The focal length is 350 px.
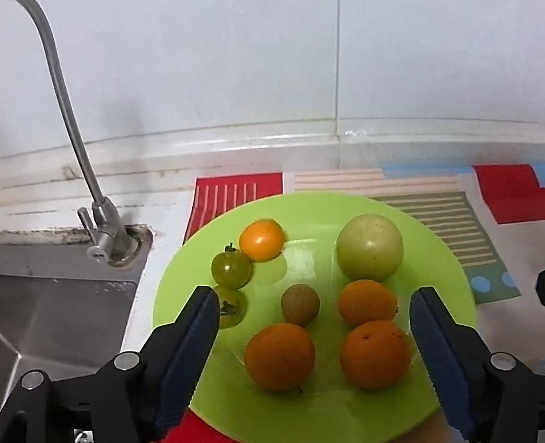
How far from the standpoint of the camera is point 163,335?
0.089 m

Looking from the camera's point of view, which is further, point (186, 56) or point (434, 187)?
point (434, 187)

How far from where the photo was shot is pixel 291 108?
0.335m

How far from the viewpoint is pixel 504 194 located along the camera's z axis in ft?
1.034

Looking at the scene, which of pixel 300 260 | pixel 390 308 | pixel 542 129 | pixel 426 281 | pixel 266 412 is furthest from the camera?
pixel 542 129

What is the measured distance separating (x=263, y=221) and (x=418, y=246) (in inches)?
4.87

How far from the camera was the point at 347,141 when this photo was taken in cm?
34.4

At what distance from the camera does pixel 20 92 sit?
30.9 centimetres

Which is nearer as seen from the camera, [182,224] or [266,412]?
[266,412]

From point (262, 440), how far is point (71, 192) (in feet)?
1.162

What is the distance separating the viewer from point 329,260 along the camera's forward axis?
0.892 ft

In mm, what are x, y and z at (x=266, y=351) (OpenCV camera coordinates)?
(-4, 71, 183)

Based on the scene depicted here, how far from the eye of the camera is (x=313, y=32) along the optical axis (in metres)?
0.282

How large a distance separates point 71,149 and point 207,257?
232 millimetres

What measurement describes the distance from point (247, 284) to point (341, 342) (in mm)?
82

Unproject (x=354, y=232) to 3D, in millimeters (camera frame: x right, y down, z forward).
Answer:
(57, 8, 240)

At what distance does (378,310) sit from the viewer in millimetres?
207

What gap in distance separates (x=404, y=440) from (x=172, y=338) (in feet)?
0.523

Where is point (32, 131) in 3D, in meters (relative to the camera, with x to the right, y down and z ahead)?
(-0.294, -0.102, 0.343)

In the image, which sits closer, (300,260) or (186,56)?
(300,260)

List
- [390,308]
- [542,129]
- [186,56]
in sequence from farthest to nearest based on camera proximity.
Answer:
[542,129] > [186,56] > [390,308]

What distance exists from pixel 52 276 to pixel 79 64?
0.712 feet

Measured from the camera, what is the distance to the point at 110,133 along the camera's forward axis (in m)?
0.350
